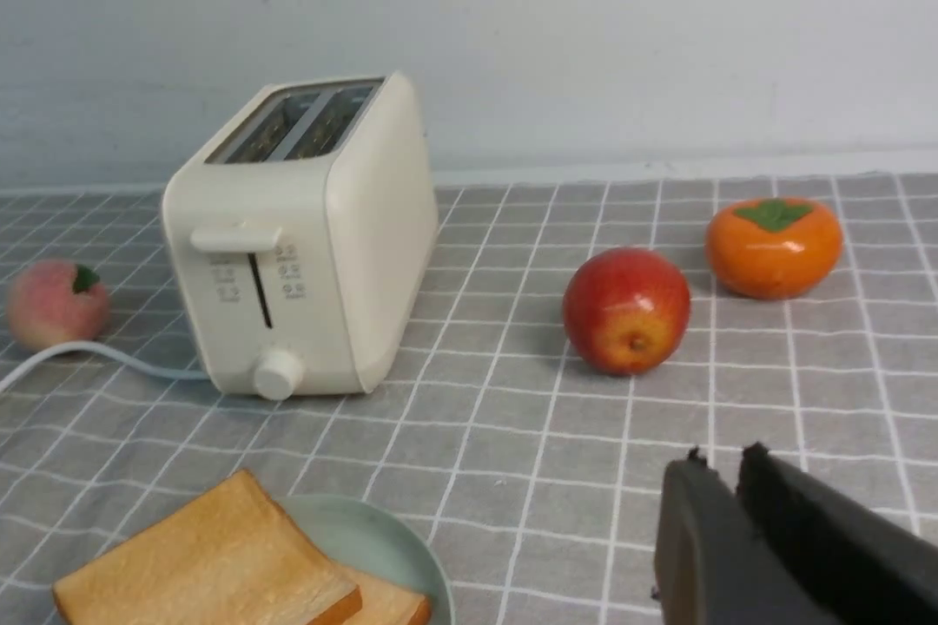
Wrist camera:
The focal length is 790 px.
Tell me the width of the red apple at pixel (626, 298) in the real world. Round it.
around 0.08 m
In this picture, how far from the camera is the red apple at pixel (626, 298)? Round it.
around 0.49 m
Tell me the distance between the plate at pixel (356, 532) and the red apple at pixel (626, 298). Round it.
around 0.22 m
